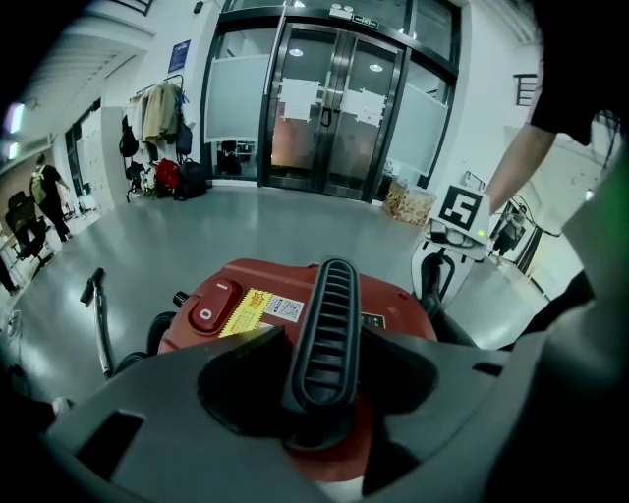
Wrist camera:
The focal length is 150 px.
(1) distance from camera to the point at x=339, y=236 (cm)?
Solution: 118.8cm, roughly.
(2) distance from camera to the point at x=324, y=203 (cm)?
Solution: 180.4cm, roughly.
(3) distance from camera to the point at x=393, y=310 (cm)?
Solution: 11.5cm, roughly.
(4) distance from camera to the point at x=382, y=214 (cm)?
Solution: 189.3cm, roughly.
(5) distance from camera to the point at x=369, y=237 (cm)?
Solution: 127.5cm, roughly.
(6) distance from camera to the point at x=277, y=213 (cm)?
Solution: 134.5cm, roughly.
